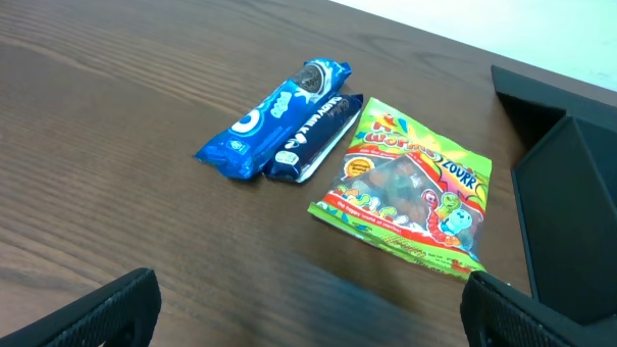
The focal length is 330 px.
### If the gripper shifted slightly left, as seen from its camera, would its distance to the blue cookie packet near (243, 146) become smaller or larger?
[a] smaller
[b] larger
a

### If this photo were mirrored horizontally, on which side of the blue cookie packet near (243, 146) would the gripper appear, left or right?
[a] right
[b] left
b

